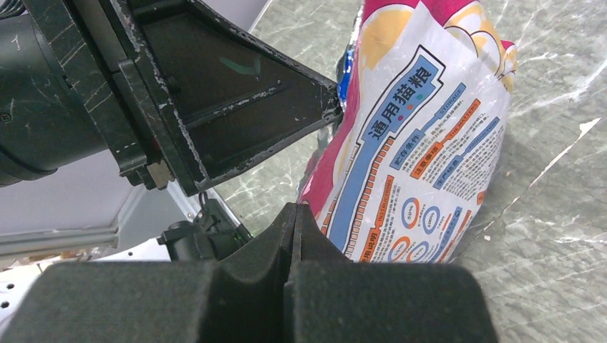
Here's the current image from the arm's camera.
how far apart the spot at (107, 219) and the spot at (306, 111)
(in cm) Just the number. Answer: 74.3
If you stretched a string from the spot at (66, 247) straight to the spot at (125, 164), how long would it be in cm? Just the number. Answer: 69.9
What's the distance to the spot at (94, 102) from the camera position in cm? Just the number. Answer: 10.1
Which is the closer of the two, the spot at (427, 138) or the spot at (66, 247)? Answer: spot at (427, 138)
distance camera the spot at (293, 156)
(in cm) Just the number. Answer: 51.3
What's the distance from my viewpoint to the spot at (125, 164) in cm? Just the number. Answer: 10.8
